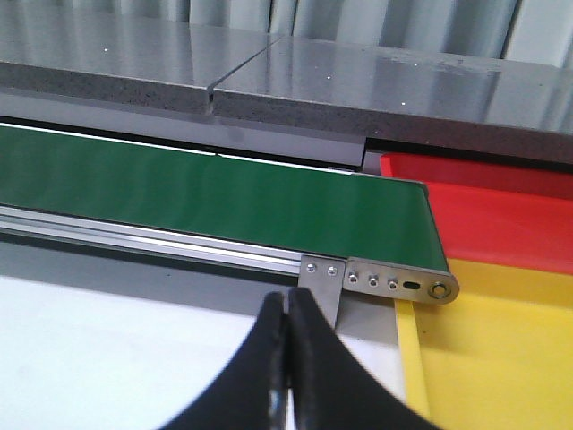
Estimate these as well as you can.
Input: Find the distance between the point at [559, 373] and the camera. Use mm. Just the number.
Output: 329
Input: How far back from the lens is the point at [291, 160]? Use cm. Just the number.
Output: 65.7
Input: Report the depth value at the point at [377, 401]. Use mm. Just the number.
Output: 66
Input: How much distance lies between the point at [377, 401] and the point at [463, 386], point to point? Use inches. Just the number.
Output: 11.3
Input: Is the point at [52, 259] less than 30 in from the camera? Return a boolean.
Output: true
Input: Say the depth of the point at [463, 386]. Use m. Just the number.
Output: 0.312
